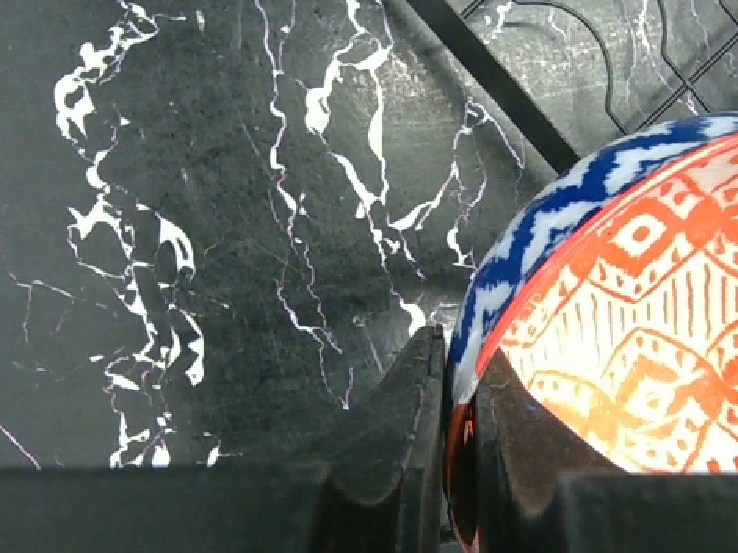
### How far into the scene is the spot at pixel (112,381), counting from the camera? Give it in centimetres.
33.5 cm

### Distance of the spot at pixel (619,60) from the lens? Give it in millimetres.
307 mm

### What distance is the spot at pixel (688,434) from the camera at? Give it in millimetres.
170 mm

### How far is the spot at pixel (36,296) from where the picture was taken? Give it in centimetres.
33.1 cm

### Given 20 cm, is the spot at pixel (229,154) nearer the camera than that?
no

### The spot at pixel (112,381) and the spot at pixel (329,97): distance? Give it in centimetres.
16.6 cm

